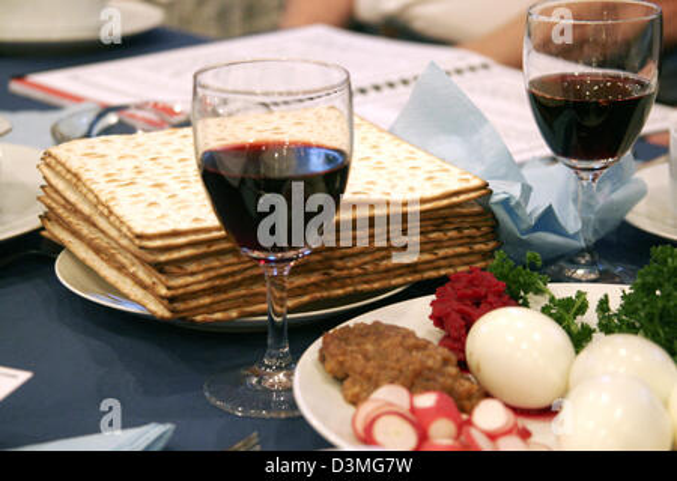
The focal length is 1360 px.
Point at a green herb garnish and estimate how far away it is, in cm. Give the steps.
Pixel: (539, 286)
Edges: (495, 254), (591, 335)
Apparent size = sqrt((591 - 495)**2 + (335 - 254)**2) = 126 px
Physical size ~ 5.8 cm
Depth = focal length * physical size / apparent size = 1360 * 5.8 / 126 = 62.6 cm
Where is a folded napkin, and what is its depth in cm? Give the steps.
Pixel: (512, 184)
Edges: (406, 105), (608, 232)
Apparent size = sqrt((608 - 406)**2 + (232 - 105)**2) = 239 px
Physical size ~ 13.4 cm
Depth = focal length * physical size / apparent size = 1360 * 13.4 / 239 = 76.3 cm
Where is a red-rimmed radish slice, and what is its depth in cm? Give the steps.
Pixel: (394, 430)
Edges: (366, 427), (421, 435)
Apparent size = sqrt((421 - 366)**2 + (435 - 427)**2) = 56 px
Physical size ~ 2.2 cm
Depth = focal length * physical size / apparent size = 1360 * 2.2 / 56 = 53.4 cm
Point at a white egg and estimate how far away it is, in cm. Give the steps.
Pixel: (614, 417)
Edges: (558, 415), (670, 420)
Apparent size = sqrt((670 - 558)**2 + (420 - 415)**2) = 112 px
Physical size ~ 4.3 cm
Depth = focal length * physical size / apparent size = 1360 * 4.3 / 112 = 52.2 cm
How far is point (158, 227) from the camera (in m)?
0.621
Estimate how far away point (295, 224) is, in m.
0.580
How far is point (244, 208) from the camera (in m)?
0.572
